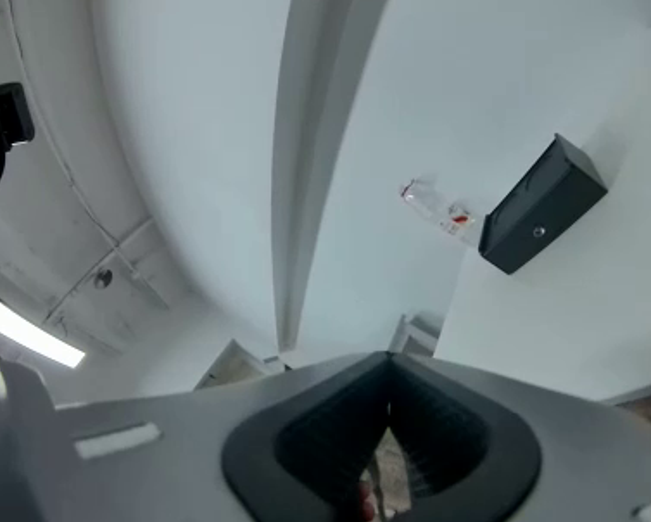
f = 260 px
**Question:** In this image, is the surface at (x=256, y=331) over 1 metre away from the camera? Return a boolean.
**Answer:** true

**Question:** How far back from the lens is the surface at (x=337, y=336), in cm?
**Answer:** Depth: 205.7 centimetres.

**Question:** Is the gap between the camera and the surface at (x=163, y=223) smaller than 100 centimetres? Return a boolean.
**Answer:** false

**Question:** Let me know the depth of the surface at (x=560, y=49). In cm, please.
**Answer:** Somewhere near 29.5 centimetres.

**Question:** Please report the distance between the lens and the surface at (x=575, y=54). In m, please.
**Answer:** That's 0.280 metres.

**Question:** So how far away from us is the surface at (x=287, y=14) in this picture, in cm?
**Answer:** It's 45.5 centimetres away.

